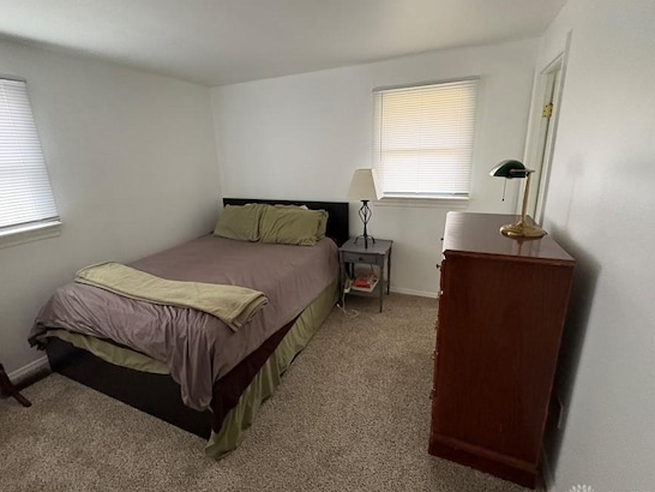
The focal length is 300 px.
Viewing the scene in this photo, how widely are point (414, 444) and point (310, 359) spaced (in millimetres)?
873

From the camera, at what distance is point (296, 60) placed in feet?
8.17

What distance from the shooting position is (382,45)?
2203 mm

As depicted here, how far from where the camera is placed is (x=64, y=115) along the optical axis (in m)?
2.17

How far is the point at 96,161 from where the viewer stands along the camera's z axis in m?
2.40

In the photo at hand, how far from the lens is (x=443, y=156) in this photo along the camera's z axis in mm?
2683

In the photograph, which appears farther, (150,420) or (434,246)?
(434,246)

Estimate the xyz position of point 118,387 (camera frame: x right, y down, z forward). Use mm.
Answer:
(-1288, 855, 1852)

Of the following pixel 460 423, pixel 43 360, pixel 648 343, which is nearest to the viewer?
pixel 648 343

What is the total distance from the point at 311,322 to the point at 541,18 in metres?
2.60

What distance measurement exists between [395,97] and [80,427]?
10.7ft

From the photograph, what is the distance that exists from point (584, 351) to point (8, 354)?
335cm

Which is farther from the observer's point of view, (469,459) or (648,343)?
(469,459)

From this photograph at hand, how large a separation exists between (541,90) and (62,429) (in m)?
3.76

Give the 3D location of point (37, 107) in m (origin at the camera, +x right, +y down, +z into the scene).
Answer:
(-2.08, -1.00, 2.03)

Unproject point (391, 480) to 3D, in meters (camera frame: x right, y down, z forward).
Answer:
(0.29, 1.06, 1.43)

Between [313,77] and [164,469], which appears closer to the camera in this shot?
[164,469]

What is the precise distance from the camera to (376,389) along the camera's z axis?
6.42ft

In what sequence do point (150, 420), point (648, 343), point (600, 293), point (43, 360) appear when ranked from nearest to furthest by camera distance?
point (648, 343)
point (600, 293)
point (150, 420)
point (43, 360)

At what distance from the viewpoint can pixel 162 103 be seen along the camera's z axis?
9.37 feet

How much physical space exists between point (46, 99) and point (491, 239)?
305 centimetres

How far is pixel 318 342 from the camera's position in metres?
2.42

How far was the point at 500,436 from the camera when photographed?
140cm
